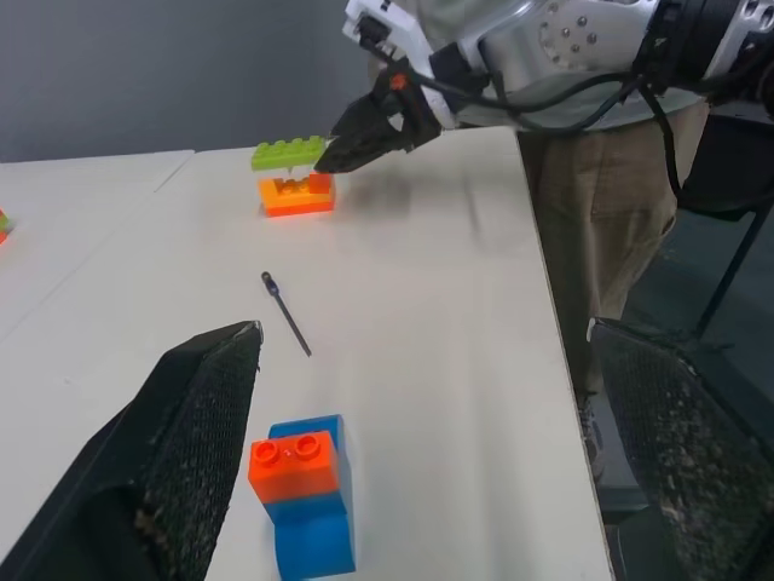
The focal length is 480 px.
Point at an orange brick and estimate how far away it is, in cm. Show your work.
Location: (294, 466)
Edges: (248, 474), (336, 460)
Size in the image = √((336 − 248)² + (474 − 460)²) = 89 px
Physical size ≈ 3.1 cm
Depth = focal length × physical size / size in the image = 480 × 3.1 / 89 = 16.7 cm
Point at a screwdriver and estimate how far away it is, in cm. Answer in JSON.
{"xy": [270, 283], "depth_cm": 34.3}
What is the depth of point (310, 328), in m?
0.310
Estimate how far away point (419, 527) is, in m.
0.206
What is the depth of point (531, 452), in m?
0.227
